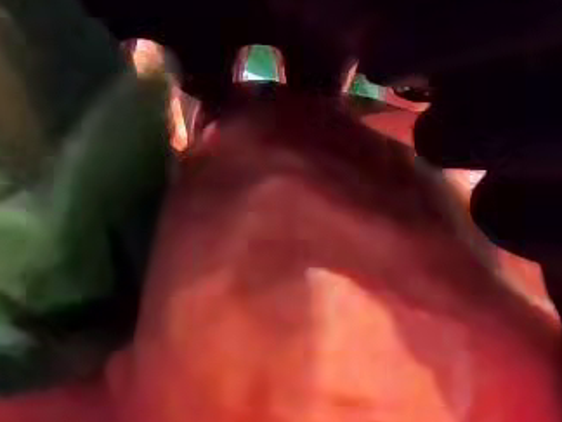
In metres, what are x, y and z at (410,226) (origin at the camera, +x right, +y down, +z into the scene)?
(0.020, 0.003, 0.082)

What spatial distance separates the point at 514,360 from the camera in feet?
0.237

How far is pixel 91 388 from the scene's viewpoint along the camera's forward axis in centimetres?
9.7

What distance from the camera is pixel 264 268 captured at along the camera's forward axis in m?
0.078

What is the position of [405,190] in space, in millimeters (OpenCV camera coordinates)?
(20, -3, 85)

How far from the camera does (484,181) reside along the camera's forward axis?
0.237 feet

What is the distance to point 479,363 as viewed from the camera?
0.236ft

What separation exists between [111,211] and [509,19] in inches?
3.06

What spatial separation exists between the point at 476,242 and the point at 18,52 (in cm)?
7.9

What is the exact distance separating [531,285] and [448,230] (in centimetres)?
1.5

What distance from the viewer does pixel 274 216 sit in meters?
0.081

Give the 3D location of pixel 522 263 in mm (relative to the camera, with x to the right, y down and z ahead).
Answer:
(38, 8, 80)

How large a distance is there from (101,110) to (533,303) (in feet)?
0.260

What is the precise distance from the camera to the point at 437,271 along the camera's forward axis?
7.7 cm

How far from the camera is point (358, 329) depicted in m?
0.073

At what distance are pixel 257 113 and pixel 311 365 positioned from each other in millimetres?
48

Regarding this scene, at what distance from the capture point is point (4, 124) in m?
0.096

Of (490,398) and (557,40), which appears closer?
(557,40)

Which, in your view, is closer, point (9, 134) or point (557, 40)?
point (557, 40)

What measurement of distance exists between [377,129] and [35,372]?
76 mm
